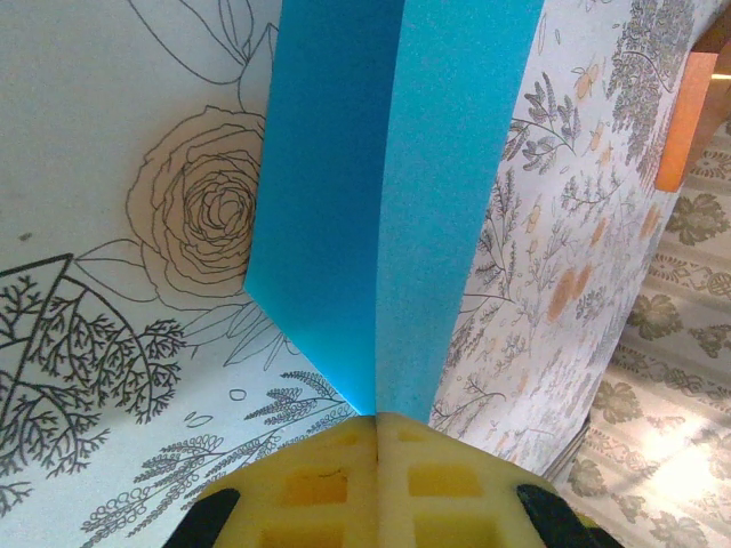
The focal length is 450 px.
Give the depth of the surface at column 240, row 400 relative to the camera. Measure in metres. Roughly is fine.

The camera is 0.11 m from the surface at column 240, row 400.

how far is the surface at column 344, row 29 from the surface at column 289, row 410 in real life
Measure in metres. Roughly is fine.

About 0.10 m apart.

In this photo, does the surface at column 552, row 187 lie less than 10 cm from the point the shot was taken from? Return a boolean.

false

